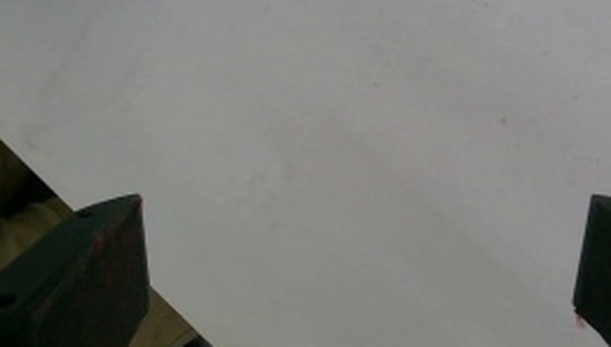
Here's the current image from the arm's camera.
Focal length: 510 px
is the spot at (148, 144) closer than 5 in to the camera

No.

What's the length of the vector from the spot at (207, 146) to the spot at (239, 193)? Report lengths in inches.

About 1.2 in.

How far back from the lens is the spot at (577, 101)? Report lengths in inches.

About 9.4 in.

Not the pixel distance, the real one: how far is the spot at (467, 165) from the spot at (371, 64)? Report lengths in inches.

About 2.7 in.

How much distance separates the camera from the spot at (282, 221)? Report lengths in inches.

About 10.2 in.

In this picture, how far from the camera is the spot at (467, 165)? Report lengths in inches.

About 9.6 in.

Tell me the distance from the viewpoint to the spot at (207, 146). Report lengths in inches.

About 10.5 in.

